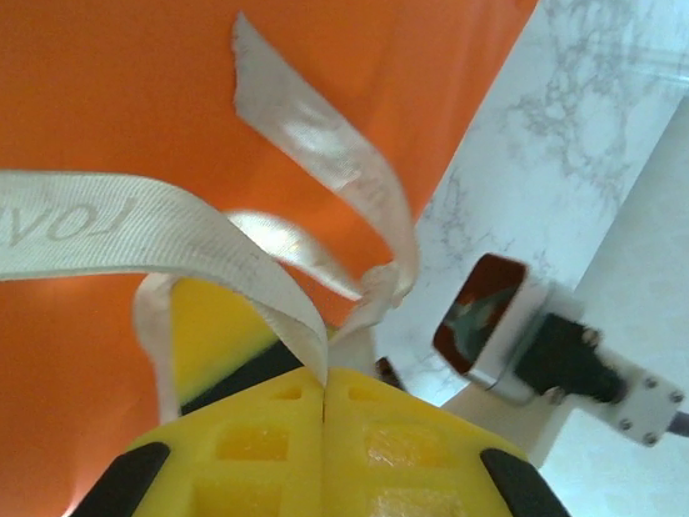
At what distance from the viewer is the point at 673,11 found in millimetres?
478

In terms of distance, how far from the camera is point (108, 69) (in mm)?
132

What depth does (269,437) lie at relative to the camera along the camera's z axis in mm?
72

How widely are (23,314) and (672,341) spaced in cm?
69.7

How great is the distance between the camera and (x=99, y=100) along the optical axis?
0.134 m

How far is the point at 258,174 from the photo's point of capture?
18.3 cm

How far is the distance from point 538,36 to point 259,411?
1.104 feet

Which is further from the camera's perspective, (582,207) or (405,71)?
(582,207)

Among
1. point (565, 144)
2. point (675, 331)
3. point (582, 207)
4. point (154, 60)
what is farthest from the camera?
point (675, 331)

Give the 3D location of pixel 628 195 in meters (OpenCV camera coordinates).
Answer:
(0.386, -0.086, 0.678)

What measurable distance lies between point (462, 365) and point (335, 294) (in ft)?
0.233

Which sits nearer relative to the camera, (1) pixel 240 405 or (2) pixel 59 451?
(1) pixel 240 405

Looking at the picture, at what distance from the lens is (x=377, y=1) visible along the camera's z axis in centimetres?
18.5

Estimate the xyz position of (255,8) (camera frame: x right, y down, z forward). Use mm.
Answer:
(-29, -81, 153)

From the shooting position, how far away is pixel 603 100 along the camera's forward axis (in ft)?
1.478

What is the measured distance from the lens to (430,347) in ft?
1.353

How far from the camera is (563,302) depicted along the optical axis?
0.150m

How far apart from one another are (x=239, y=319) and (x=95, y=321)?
5.5cm

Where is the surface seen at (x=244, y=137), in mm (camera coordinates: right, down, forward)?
(-36, -43, 173)

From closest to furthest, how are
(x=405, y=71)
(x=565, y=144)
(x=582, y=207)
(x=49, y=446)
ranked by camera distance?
(x=49, y=446) → (x=405, y=71) → (x=565, y=144) → (x=582, y=207)

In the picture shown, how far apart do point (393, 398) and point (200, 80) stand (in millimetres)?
120

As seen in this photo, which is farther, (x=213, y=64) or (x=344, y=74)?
(x=344, y=74)

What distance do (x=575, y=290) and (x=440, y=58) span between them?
21.70 inches
